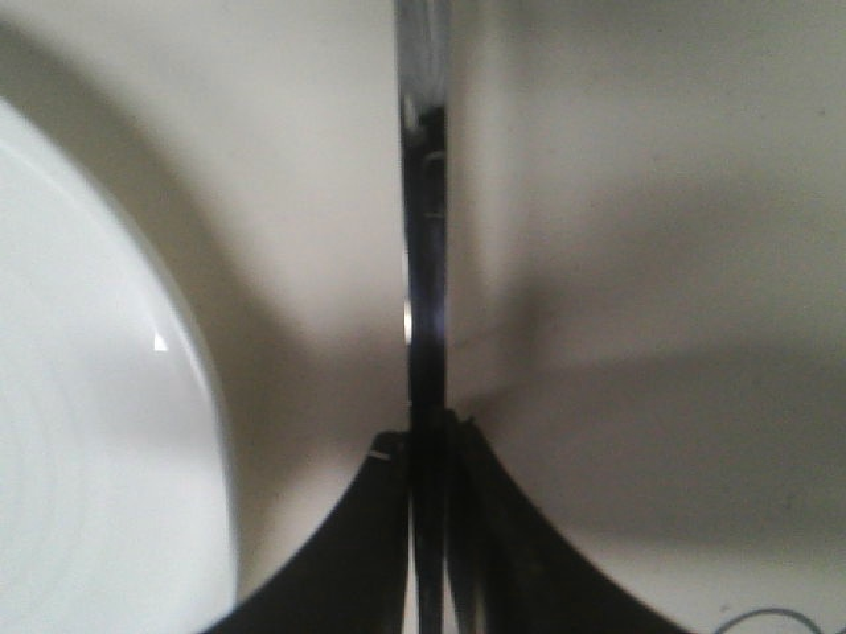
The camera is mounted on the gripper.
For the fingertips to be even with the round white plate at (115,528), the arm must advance 1.3 centimeters.
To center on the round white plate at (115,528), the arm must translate left.
